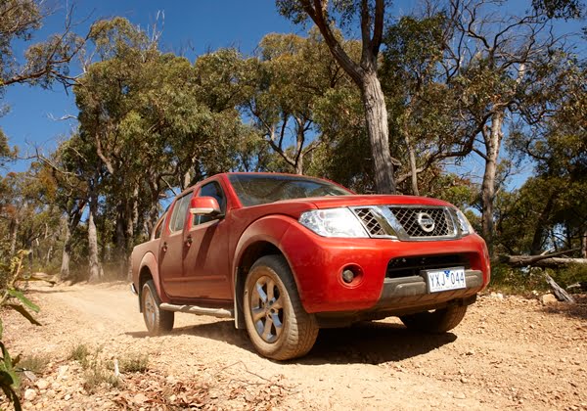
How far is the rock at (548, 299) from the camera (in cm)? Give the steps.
Edge pixels: (540, 301), (556, 298)
Real span ≈ 21.9 cm
Span in pixels = √((556 − 540)² + (301 − 298)²) = 16 px
Focal length ≈ 440 px
Depth = focal length × real span ÷ span in pixels = 440 × 21.9 ÷ 16 = 602.2 cm
